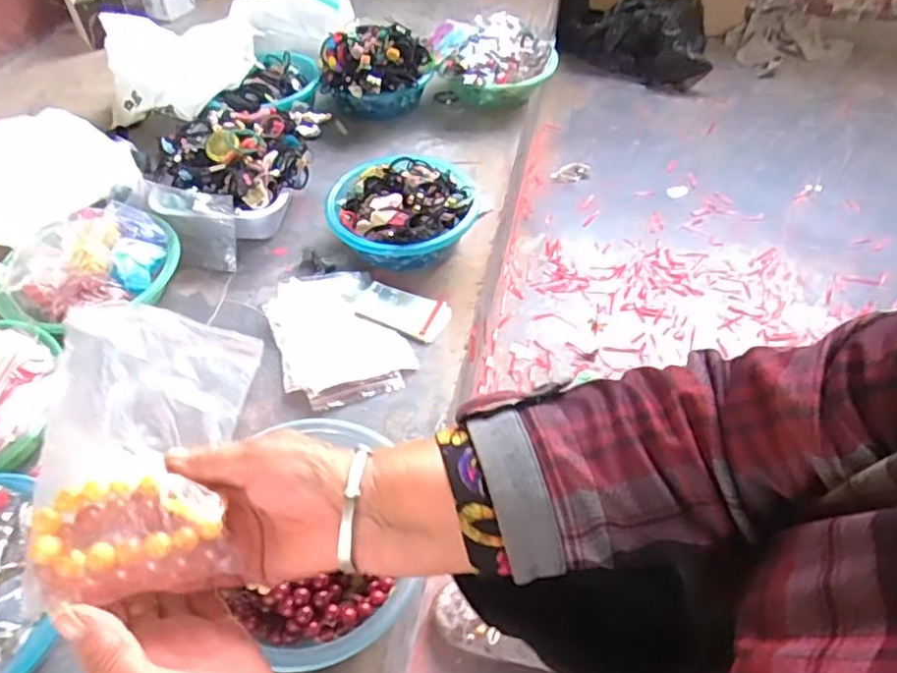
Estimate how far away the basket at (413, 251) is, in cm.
93.7
